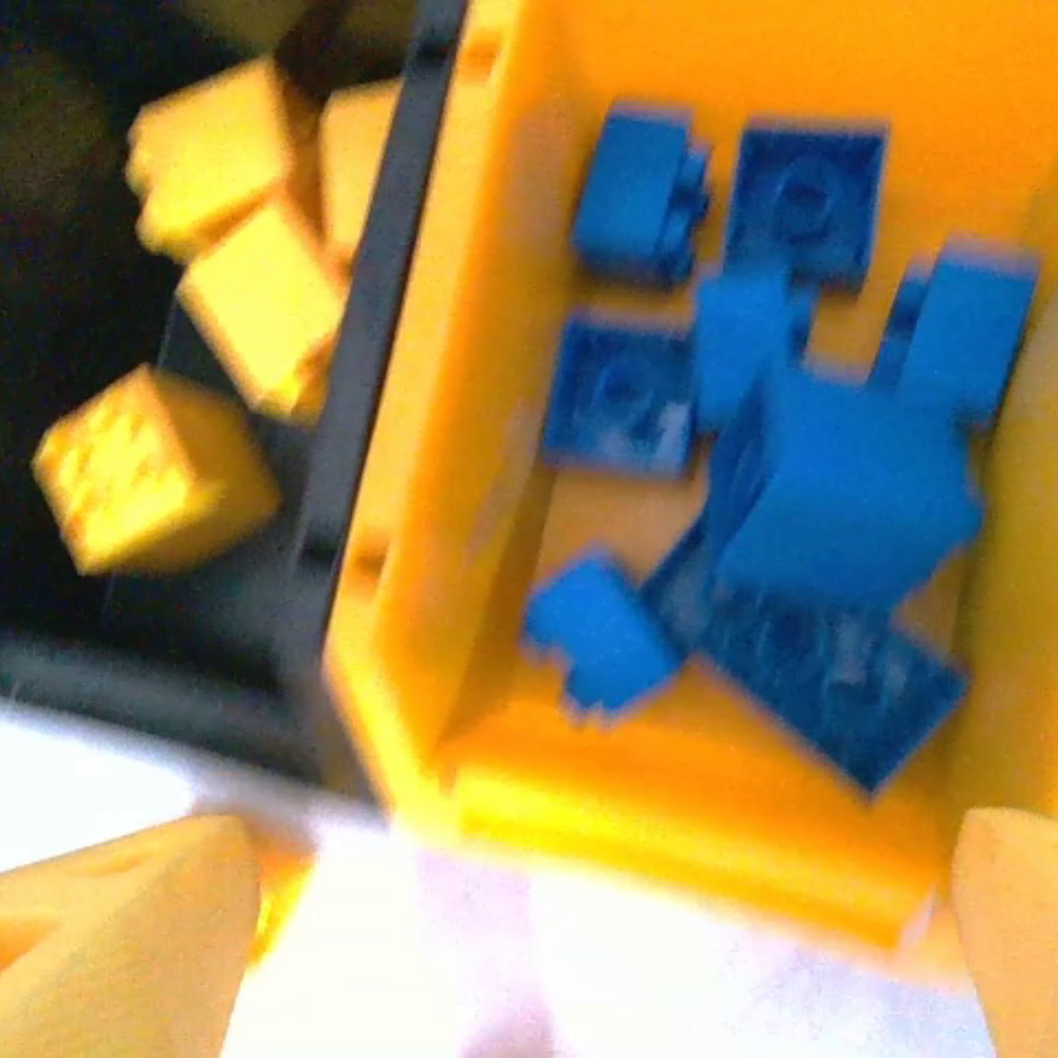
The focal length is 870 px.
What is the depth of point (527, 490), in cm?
19.6
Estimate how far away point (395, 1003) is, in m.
0.21
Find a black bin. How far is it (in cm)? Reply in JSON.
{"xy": [31, 298], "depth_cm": 20.3}
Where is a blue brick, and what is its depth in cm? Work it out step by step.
Position in the image: (805, 177)
Opposite edges: (794, 275), (816, 126)
Size in pixels = sqrt((816 - 794)^2 + (275 - 126)^2) = 151 px
Physical size: about 3.2 cm
Depth = focal length * physical size / size in pixels = 870 * 3.2 / 151 = 18.4 cm
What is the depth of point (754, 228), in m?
0.19
